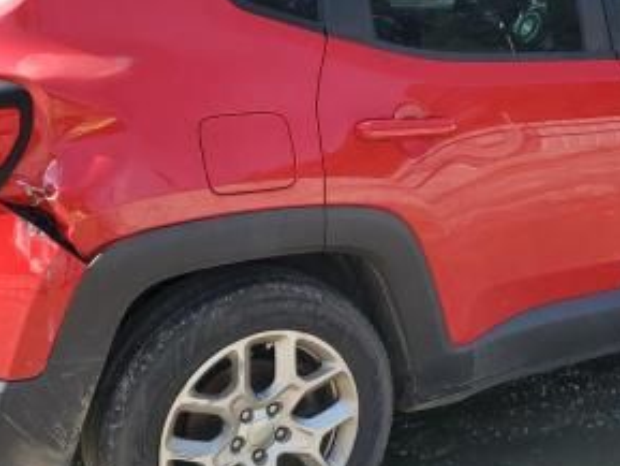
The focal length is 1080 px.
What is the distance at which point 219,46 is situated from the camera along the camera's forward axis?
252 centimetres

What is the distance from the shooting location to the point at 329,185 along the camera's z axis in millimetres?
2634

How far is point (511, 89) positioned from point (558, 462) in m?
1.25

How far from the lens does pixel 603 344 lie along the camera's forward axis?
10.6 feet

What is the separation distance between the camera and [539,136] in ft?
9.58

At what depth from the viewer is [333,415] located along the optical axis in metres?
2.86

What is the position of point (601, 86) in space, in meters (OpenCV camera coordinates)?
(0.84, -0.42, 3.03)

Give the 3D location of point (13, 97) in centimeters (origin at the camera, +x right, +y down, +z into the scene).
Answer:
(-62, -29, 236)

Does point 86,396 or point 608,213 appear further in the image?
point 608,213

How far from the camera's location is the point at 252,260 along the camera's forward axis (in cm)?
268

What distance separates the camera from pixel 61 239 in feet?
7.93

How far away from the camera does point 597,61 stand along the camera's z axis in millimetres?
3051

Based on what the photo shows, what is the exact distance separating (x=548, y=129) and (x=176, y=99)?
1060 mm

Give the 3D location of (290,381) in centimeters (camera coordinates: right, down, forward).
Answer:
(-5, 37, 278)

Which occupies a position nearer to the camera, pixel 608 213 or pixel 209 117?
pixel 209 117

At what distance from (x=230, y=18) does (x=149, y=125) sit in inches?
13.3

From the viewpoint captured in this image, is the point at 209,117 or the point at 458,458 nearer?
the point at 209,117

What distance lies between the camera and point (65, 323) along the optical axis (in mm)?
2466

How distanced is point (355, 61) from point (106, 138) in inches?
25.7

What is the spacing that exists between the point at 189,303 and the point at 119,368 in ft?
0.72

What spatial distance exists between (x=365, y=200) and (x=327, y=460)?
718mm
